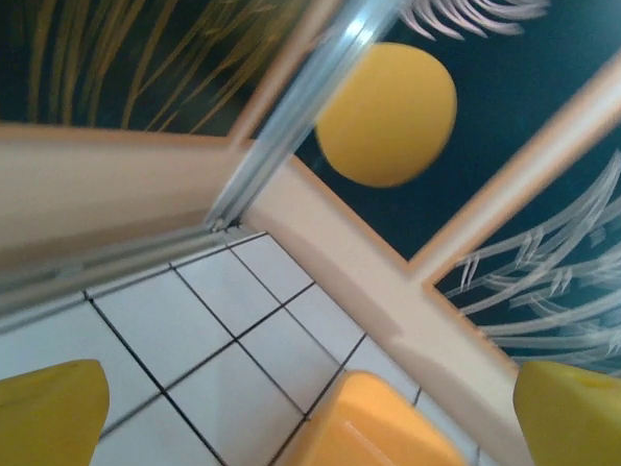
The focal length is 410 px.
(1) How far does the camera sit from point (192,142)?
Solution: 43.7 centimetres
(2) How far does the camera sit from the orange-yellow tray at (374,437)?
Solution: 40.5 centimetres
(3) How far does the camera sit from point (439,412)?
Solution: 53.9 centimetres
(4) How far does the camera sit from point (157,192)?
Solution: 45.2 centimetres
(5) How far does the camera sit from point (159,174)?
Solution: 43.2 centimetres
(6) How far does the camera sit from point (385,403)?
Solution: 39.2 centimetres
